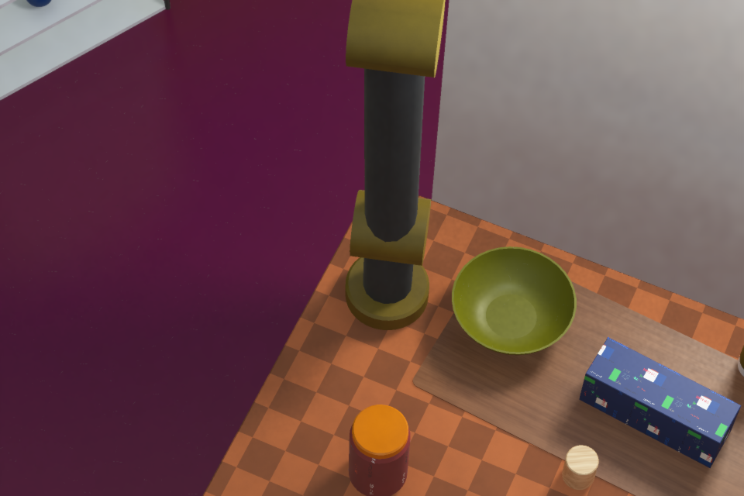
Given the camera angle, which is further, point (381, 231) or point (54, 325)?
point (54, 325)

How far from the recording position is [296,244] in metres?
3.73

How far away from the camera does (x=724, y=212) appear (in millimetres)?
3011

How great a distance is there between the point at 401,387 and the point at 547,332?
22.1 centimetres

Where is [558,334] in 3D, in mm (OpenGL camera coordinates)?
(260, -120, -2627)

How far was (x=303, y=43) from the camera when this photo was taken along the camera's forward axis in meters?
4.00

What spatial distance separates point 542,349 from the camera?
2.60m

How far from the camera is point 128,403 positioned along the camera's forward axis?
3534mm

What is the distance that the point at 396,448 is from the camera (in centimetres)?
242.1

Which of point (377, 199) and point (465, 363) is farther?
point (465, 363)

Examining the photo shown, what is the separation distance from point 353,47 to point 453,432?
0.72 meters

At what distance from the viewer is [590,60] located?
9.351 ft

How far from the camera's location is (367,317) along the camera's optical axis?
2.64 m

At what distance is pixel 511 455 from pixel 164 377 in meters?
1.16

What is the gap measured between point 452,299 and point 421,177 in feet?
3.96

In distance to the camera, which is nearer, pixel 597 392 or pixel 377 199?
pixel 377 199

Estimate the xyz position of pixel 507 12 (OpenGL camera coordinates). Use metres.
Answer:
(0.204, 0.356, -2.844)
